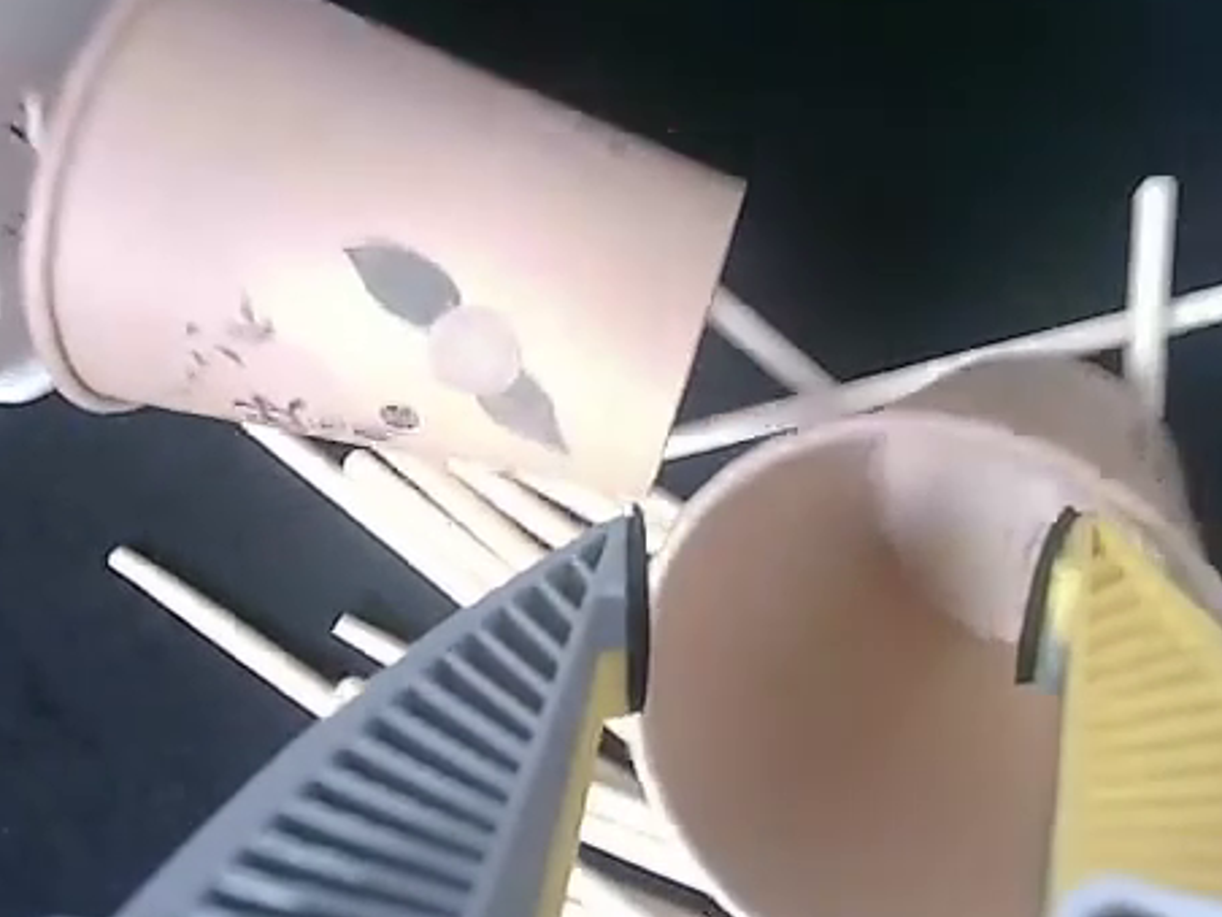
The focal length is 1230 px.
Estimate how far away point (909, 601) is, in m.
0.224
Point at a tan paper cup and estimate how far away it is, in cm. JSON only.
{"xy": [306, 228], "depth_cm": 15.4}
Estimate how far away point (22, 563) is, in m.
0.243
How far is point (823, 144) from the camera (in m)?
0.232
